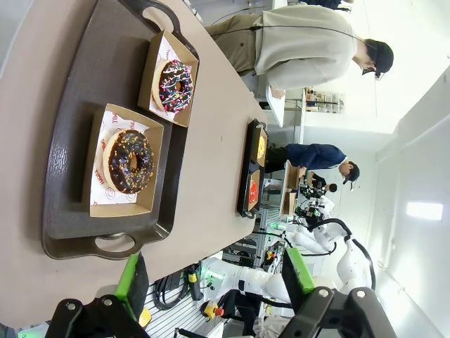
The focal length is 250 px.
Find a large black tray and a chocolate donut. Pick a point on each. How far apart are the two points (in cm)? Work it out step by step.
Large black tray: at (105, 75), depth ≈ 32.2 cm
Chocolate donut: at (129, 147), depth ≈ 33.7 cm
Gap in the image plane ≈ 11.1 cm
Depth gap = 33.7 − 32.2 = 1.5 cm
Straight-line distance = √(gap in the image plane² + depth gap²) = √(11.1² + 1.5²) = 11.2 cm
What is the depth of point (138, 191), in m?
0.364
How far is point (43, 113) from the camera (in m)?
0.244
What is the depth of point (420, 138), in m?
2.652
